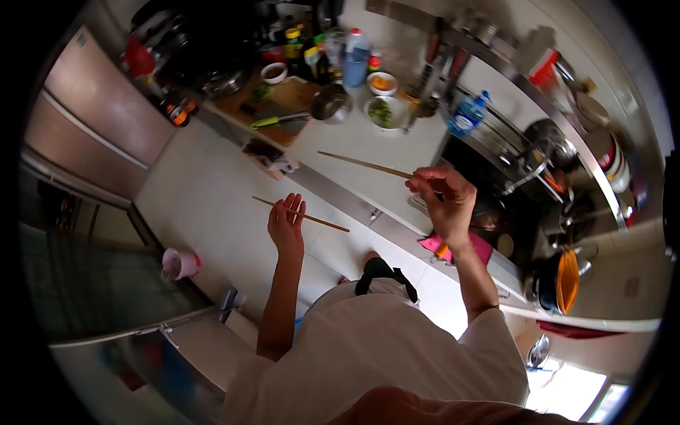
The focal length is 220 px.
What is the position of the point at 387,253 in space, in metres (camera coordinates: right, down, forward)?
(0.273, 0.327, 1.477)

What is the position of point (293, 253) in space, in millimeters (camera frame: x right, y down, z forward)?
(-114, 97, 431)

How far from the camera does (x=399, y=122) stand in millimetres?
806

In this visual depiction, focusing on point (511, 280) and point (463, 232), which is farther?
point (511, 280)

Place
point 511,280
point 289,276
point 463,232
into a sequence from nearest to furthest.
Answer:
point 463,232 < point 289,276 < point 511,280

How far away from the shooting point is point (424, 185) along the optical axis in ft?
0.962

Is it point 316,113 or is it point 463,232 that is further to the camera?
point 316,113

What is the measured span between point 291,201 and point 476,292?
44.0 cm

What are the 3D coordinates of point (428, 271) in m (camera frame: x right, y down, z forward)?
(0.578, 0.473, 1.448)

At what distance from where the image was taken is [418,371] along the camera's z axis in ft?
0.638

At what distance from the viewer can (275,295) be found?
1.313ft

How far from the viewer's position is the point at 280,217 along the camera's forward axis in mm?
456

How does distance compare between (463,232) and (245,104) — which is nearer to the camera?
(463,232)

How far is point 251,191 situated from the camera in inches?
78.18

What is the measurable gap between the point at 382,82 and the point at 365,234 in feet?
3.204

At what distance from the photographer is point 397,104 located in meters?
0.827

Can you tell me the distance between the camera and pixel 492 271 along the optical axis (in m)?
0.718

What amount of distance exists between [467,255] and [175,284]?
1.884 metres

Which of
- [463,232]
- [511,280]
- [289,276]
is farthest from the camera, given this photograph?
[511,280]

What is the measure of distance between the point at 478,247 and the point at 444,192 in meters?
0.587

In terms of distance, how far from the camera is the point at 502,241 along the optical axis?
0.903 metres

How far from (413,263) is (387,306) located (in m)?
1.178

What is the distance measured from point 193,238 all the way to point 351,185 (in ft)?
4.963
